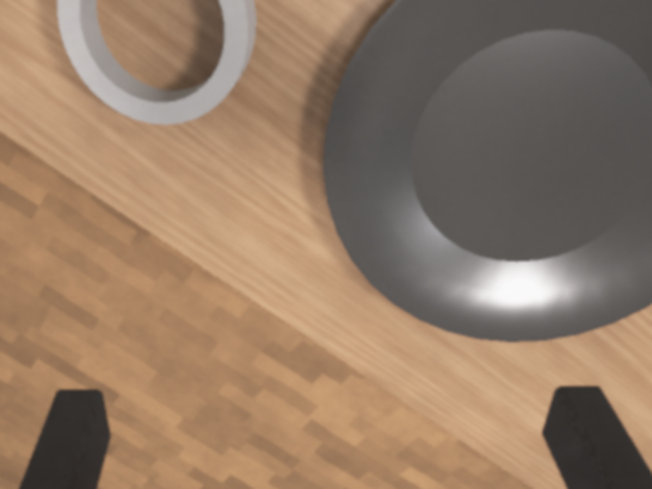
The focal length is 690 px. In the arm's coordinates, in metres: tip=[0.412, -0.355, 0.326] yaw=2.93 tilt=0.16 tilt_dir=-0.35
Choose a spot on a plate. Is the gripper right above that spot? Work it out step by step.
Plate: at (547, 131)
Going straight down, the gripper lands at: (374, 62)
Offset right in the picture ~ 0.095 m
Offset up in the picture ~ -0.035 m
Picture right, in the arm's axes = (cos(yaw), sin(yaw)) = (cos(2.93), sin(2.93)) = (-0.978, 0.210)
Picture up, in the arm's axes = (-sin(yaw), cos(yaw)) = (-0.210, -0.978)
Move = offset right * picture right + offset up * picture up = 0.095 * (-0.978, 0.210) + (-0.035) * (-0.210, -0.978) = (-0.086, 0.054) m
New position = tip + move = (0.412, -0.355) + (-0.086, 0.054) = (0.326, -0.301) m
Length of the move = sqrt((-0.086)**2 + 0.054**2) = 0.102 m
Lined up (within 0.02 m)? 0.102 >= 0.02, so no
